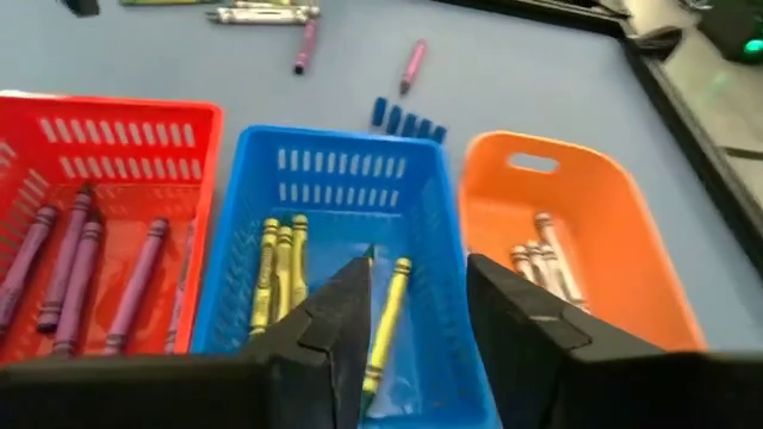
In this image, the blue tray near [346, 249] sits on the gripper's left.
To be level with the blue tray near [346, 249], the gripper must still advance 12 cm.
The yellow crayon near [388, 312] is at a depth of 21 cm.
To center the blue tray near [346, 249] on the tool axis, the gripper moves 3 cm left and 5 cm down.
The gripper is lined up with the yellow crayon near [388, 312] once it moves 1 cm left and 7 cm down.
